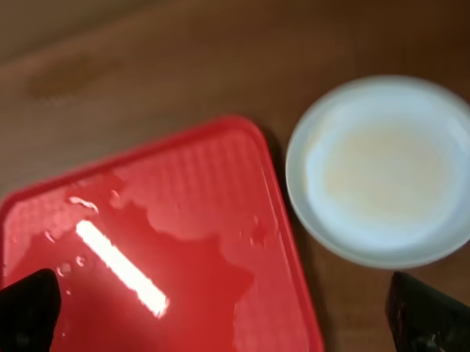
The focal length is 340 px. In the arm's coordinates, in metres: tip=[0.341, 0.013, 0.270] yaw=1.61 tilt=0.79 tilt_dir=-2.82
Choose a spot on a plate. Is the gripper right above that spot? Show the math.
Plate: at (392, 158)
Where the gripper would land: (299, 279)
Gap right in the picture ≈ 0.105 m
Gap up in the picture ≈ 0.122 m
Picture right, in the arm's axes = (cos(yaw), sin(yaw)) = (cos(1.61), sin(1.61)) = (-0.039, 0.999)
Picture up, in the arm's axes = (-sin(yaw), cos(yaw)) = (-0.999, -0.039)
Move = gap right × picture right + gap up × picture up = 0.105 × (-0.039, 0.999) + 0.122 × (-0.999, -0.039) = (-0.126, 0.100) m
Goal = tip + move = (0.341, 0.013) + (-0.126, 0.100) = (0.215, 0.113) m
Length of the move = √((-0.126)² + 0.100²) = 0.161 m
Lined up (within 0.02 m)? 0.161 ≥ 0.02, so no
